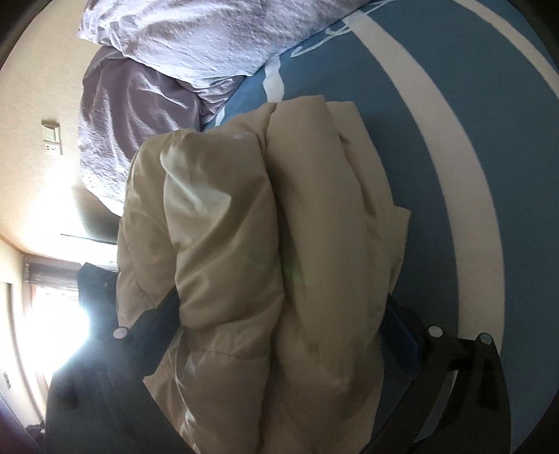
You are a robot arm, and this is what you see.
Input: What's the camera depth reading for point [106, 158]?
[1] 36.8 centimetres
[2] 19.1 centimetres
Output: 1
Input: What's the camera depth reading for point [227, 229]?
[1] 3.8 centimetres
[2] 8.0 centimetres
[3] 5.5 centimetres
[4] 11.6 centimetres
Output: 2
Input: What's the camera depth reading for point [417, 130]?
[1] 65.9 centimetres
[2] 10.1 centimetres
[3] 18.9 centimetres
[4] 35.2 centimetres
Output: 2
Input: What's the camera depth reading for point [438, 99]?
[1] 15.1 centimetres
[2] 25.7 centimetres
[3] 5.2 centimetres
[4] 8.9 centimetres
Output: 4
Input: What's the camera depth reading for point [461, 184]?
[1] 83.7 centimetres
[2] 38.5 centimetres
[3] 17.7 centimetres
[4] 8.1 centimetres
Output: 4
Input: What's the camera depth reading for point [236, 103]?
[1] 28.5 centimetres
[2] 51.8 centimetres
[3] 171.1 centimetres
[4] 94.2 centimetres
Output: 1
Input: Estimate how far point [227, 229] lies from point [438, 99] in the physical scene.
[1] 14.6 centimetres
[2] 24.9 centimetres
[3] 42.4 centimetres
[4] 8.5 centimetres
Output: 1
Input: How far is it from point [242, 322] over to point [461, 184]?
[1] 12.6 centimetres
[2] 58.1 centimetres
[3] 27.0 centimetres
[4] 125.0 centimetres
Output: 1
